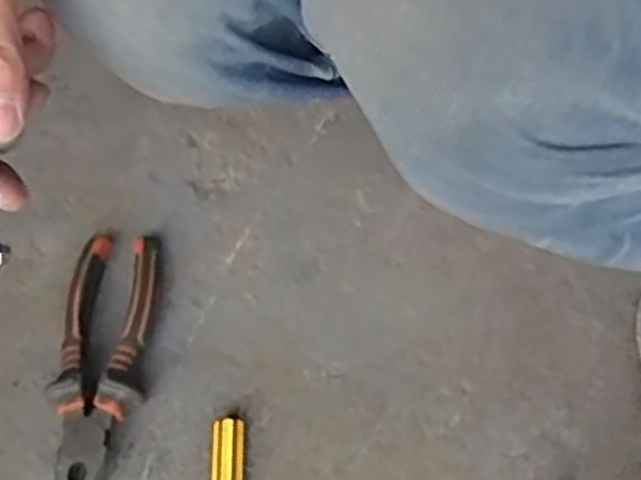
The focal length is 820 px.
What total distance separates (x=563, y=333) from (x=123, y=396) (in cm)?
28.8

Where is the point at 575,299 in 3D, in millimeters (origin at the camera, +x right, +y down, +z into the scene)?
(176, 41, 554)

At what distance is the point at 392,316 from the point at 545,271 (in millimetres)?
111

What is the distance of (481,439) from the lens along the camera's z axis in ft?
1.69

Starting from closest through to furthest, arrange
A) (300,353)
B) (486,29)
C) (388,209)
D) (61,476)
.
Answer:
(486,29) → (61,476) → (300,353) → (388,209)

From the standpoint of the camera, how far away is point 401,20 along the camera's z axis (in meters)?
0.21

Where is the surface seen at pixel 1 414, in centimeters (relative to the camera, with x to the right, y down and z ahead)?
(-20.0, 11.0, 53.8)

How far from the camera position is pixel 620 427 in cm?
51.6

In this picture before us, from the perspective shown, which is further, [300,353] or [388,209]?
[388,209]

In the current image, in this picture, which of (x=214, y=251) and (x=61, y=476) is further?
(x=214, y=251)

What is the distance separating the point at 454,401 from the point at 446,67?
359mm

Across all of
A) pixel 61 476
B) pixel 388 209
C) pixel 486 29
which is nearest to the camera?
pixel 486 29

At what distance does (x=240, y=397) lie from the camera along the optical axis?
1.756ft

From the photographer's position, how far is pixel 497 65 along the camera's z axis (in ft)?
0.66

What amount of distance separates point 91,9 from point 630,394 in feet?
1.35

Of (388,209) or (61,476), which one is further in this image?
(388,209)

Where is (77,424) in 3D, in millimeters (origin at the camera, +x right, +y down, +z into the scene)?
(-146, 112, 512)

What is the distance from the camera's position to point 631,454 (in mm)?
505

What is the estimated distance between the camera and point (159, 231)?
1.953ft

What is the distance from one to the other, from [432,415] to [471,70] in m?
0.36

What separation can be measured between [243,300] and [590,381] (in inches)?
9.47

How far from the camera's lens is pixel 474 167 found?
0.726 ft

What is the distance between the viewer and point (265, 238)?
0.59 m
